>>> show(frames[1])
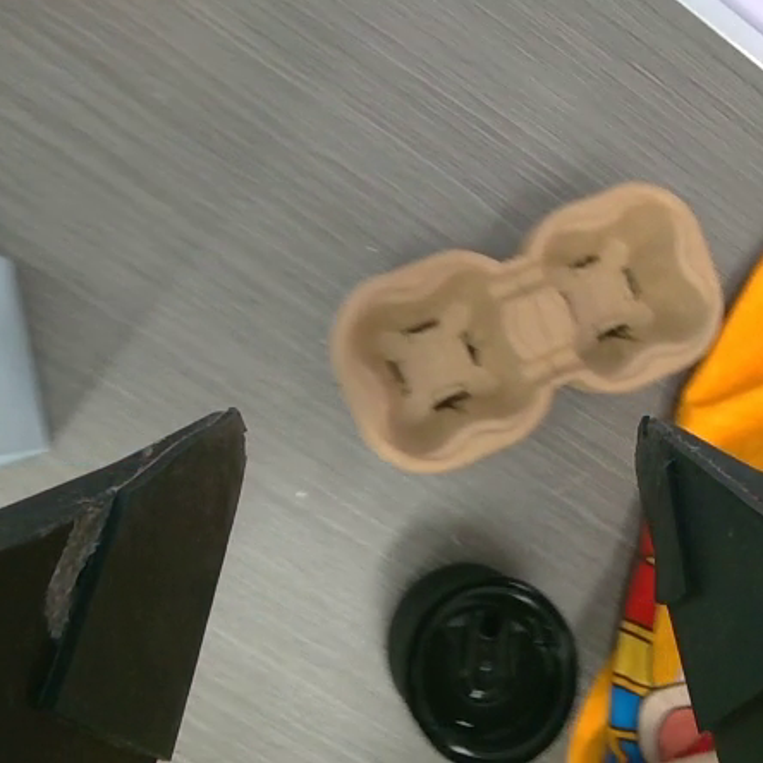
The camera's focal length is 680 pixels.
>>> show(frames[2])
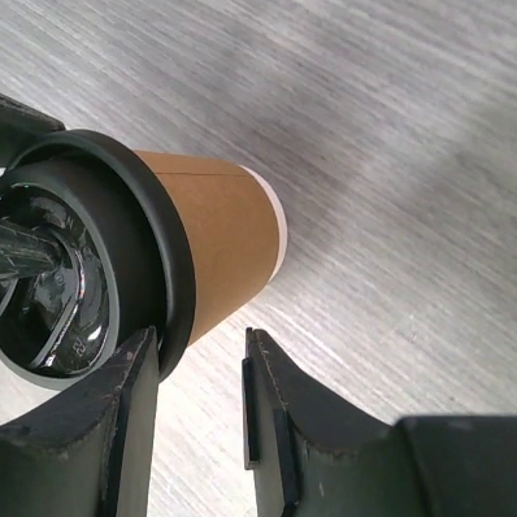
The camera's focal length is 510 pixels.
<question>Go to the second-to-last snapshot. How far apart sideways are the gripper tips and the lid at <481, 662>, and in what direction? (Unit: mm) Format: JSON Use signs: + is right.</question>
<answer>{"right_mm": 19}</answer>
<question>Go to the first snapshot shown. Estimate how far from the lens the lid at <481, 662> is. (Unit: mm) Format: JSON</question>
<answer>{"value_mm": 344}</answer>
